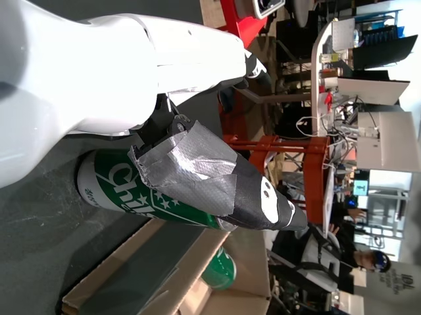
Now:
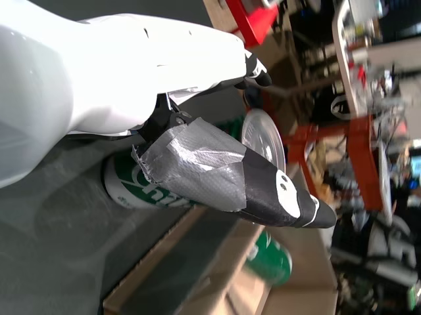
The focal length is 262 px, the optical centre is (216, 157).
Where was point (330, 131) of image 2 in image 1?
[291, 145]
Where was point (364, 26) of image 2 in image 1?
[339, 56]
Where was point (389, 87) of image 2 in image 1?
[349, 115]
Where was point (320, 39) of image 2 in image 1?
[299, 53]
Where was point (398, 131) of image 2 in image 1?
[348, 156]
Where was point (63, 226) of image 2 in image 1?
[36, 224]
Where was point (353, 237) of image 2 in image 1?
[292, 243]
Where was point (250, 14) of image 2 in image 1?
[241, 19]
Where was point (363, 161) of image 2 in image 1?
[314, 179]
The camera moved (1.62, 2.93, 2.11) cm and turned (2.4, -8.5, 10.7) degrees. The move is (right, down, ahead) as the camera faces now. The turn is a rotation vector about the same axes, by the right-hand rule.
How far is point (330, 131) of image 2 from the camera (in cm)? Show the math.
Match in image 1: (291, 145)
Lens distortion: small
Without the rotation = (291, 145) rotated by (-2.4, 8.5, -10.7) degrees = (332, 137)
Shift in y = 137 - 131 = 6 px, too small to triangulate
Estimated depth: about 121.3 cm
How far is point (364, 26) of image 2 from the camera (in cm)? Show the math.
Match in image 1: (339, 56)
Lens distortion: small
Without the rotation = (339, 56) rotated by (-2.4, 8.5, -10.7) degrees = (365, 35)
Shift in y = 35 - 26 = 9 px, too small to triangulate
Estimated depth: about 128.7 cm
